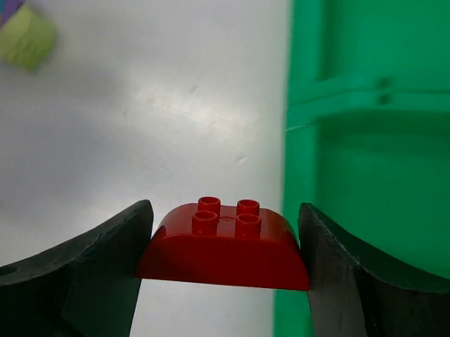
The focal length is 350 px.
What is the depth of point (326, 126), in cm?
23.3
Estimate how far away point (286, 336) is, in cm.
22.6
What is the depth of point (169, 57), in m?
0.296
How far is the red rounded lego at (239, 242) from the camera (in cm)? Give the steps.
Actual span ≈ 5.1 cm
Edges: (153, 236), (299, 247)
Apparent span = √((299 − 153)² + (247 − 236)²) = 146 px
Distance from the camera = focal length × actual span / apparent span = 350 × 5.1 / 146 = 12.2 cm
